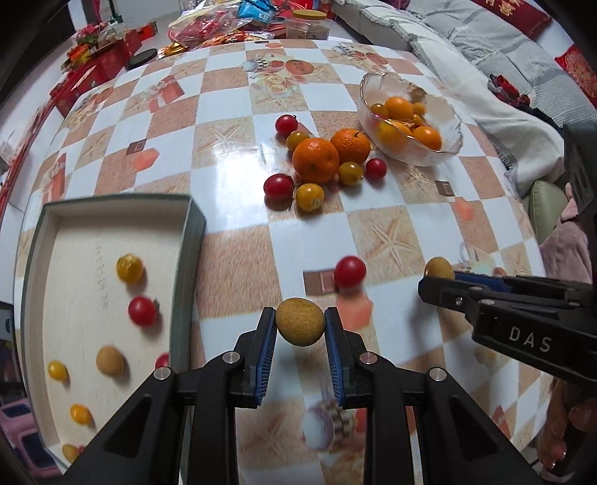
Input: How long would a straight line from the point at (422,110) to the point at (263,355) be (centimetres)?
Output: 32.7 centimeters
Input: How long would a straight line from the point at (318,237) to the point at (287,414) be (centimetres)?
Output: 13.8 centimeters
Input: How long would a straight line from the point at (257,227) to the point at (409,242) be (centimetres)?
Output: 13.1 centimeters
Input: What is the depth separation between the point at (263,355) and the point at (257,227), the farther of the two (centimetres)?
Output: The point at (257,227) is farther by 9.3 centimeters.
